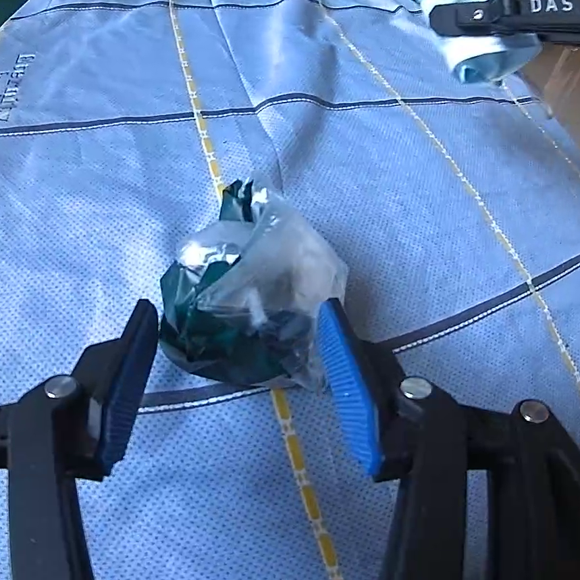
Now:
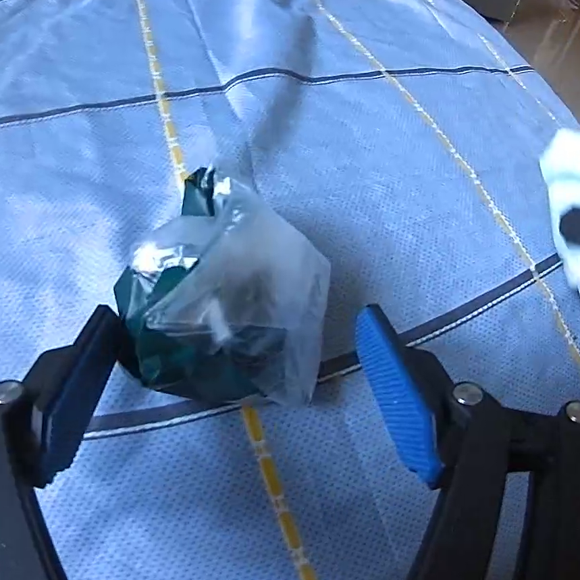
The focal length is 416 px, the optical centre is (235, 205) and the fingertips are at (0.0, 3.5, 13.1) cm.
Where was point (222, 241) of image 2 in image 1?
[260, 241]
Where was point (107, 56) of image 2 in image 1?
[145, 73]
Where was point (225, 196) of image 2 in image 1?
[262, 205]
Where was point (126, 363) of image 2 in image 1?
[173, 344]
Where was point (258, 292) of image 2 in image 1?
[290, 284]
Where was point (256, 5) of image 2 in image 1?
[283, 32]
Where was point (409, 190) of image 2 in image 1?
[420, 208]
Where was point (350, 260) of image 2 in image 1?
[365, 267]
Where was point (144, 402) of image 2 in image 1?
[185, 383]
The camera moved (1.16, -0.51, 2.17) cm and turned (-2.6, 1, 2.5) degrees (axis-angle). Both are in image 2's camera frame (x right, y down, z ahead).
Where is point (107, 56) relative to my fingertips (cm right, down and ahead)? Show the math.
In image 1: (145, 73)
Lens distortion: too large to triangulate
Estimated depth ≈ 24.7 cm
Right of the camera ≈ -8.2 cm
Down from the camera ≈ -9.6 cm
From the fingertips = (right, down, depth) - fingertips = (-8.2, -9.6, 24.7) - (0.0, 3.5, 13.1) = (-8.2, -13.1, 11.6) cm
Would closing now pinch that exact spot? no
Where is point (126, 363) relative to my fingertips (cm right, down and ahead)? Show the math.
In image 1: (173, 344)
Lens distortion: too large to triangulate
Estimated depth ≈ 11.1 cm
Right of the camera ≈ -3.1 cm
Down from the camera ≈ 4.6 cm
From the fingertips = (right, down, depth) - fingertips = (-3.1, 4.6, 11.1) - (0.0, 3.5, 13.1) = (-3.1, 1.1, -2.0) cm
Would closing now pinch that exact spot? maybe
